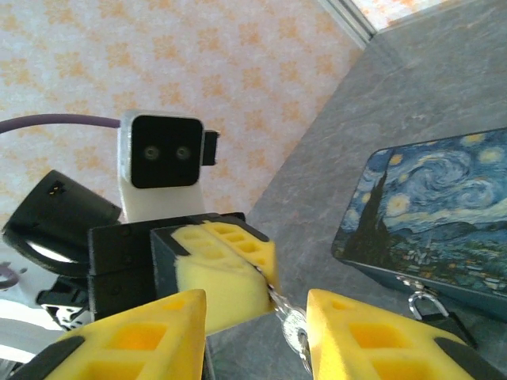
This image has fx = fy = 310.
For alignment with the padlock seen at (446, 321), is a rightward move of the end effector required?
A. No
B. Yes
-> B
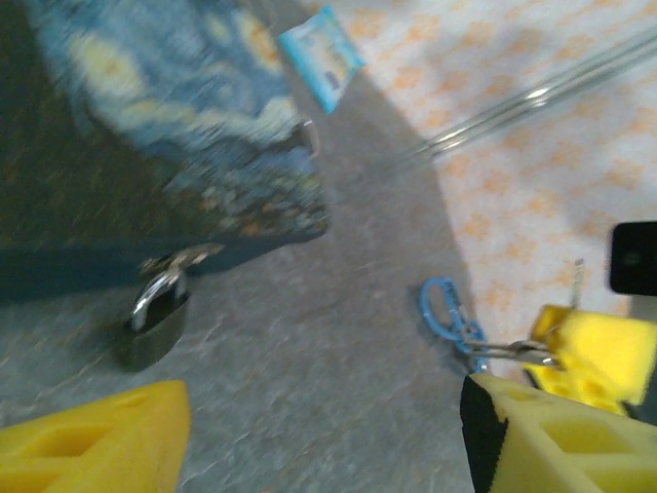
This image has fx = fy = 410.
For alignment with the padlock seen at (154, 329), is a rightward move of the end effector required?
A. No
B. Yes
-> A
